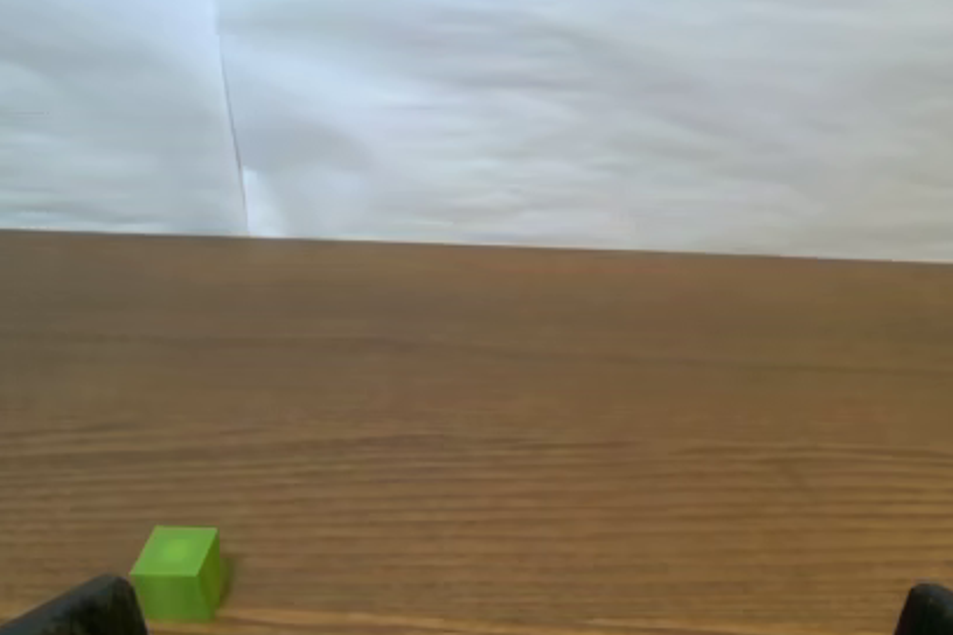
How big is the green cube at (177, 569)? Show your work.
Physical size ≈ 3.6 cm
Edges: (177, 528), (177, 619)
Apparent size = 619 - 528 = 91 px
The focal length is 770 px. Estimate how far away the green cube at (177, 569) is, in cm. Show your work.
Distance = focal length * physical size / apparent size = 770 * 3.6 / 91 = 30.5 cm
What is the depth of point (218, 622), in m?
0.305
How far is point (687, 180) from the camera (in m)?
0.598
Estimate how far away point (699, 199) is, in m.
0.607
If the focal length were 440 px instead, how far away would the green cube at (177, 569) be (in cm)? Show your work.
Distance = focal length * physical size / apparent size = 440 * 3.6 / 91 = 17.4 cm
